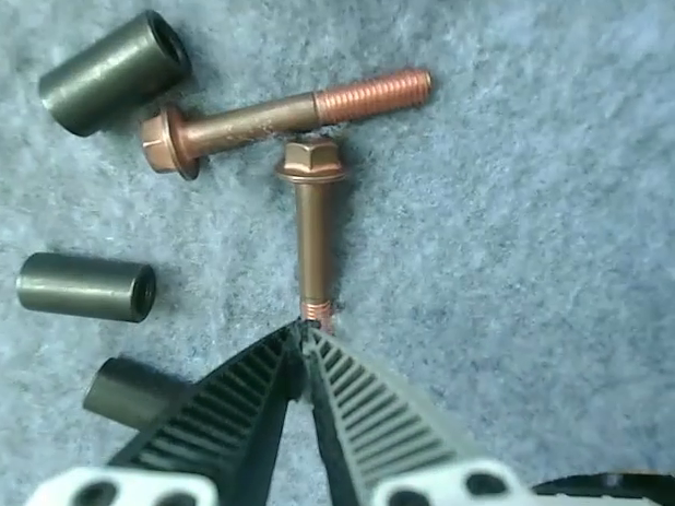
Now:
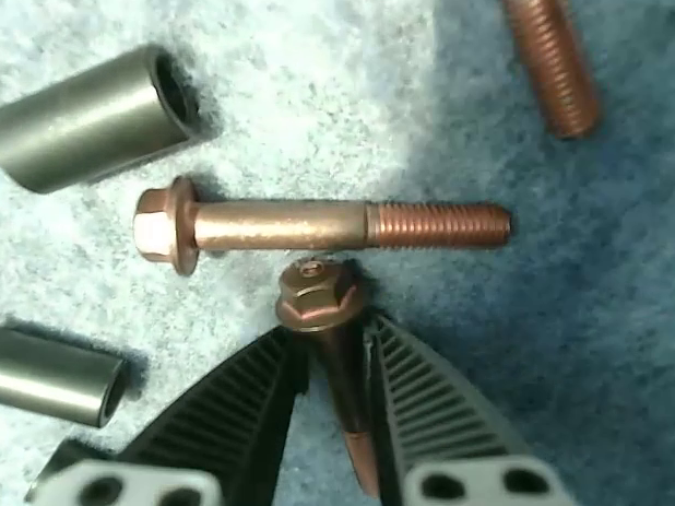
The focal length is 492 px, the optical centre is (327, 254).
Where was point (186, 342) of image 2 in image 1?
[197, 242]
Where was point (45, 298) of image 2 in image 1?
[81, 223]
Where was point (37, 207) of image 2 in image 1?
[67, 143]
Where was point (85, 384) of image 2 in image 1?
[119, 279]
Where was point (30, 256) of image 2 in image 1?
[65, 186]
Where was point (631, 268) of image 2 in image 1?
[550, 92]
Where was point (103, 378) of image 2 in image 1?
[132, 274]
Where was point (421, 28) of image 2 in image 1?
out of view
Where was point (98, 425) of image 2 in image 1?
[134, 315]
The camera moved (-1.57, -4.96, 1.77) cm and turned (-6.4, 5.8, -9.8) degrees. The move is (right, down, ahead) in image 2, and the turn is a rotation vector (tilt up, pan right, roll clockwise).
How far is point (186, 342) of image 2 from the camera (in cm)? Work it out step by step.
Same point in image 1: (197, 242)
Lens distortion: small
Corrected for the turn = (197, 242) rotated by (6.4, -5.8, 9.8) degrees = (149, 158)
Disparity in y = 158 - 342 = -184 px
Pixels from centre = 158 - 254 = -96 px
Depth = (focal length · move down - pixels from centre · move ahead) / disparity = (492 · (-4.96) - (-96) · 1.77) / (-184) = (-2440.32 - (-169.92)) / (-184) = -2270.4 / (-184) = 12.3 cm
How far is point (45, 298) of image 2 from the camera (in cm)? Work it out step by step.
Same point in image 1: (81, 223)
Lens distortion: small
Corrected for the turn = (81, 223) rotated by (6.4, -5.8, 9.8) degrees = (25, 114)
Disparity in y = 114 - 298 = -184 px
Pixels from centre = 114 - 254 = -140 px
Depth = (focal length · move down - pixels from centre · move ahead) / disparity = (492 · (-4.96) - (-140) · 1.77) / (-184) = (-2440.32 - (-247.8)) / (-184) = -2192.52 / (-184) = 11.9 cm
